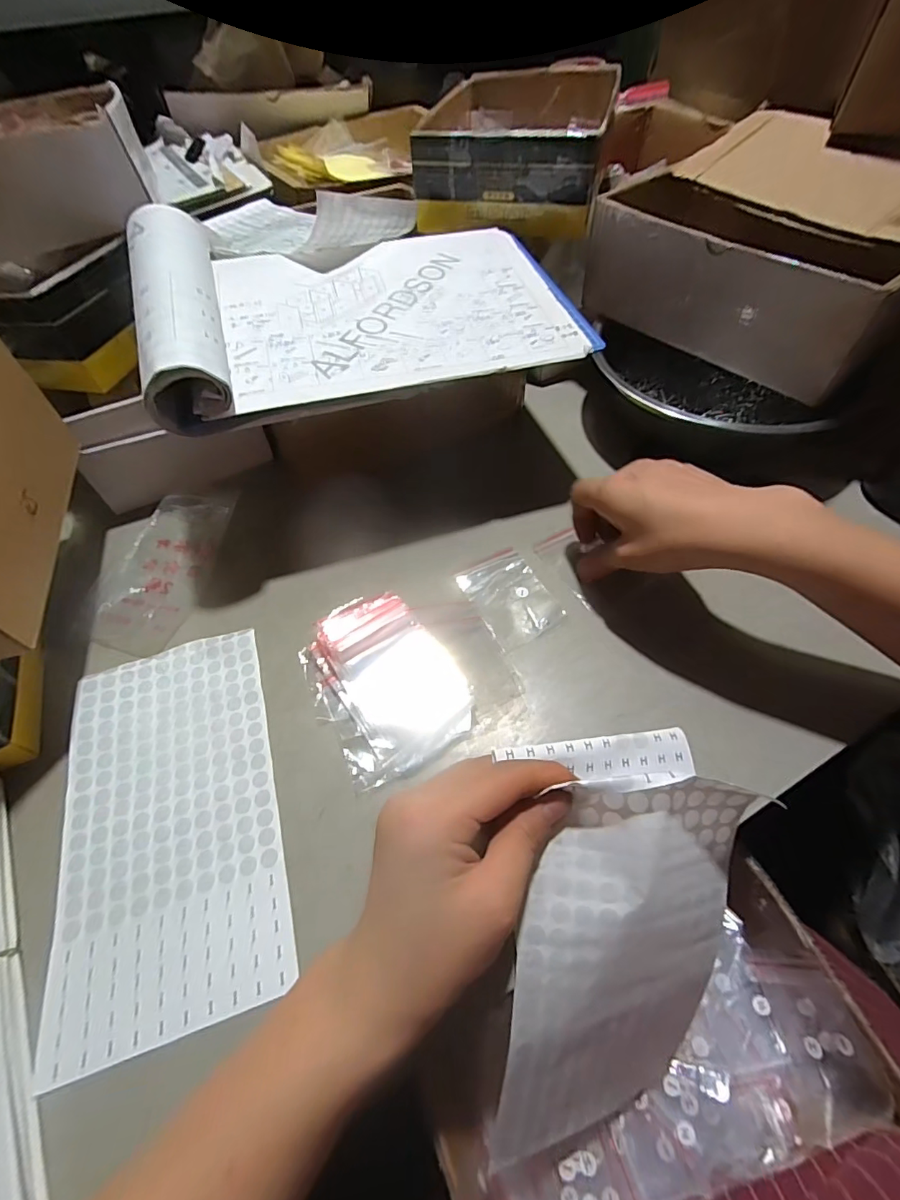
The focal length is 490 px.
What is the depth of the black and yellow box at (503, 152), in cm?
51.8
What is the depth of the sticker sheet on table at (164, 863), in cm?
30.3
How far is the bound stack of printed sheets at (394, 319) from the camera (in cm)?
37.6
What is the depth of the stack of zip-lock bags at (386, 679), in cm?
33.4
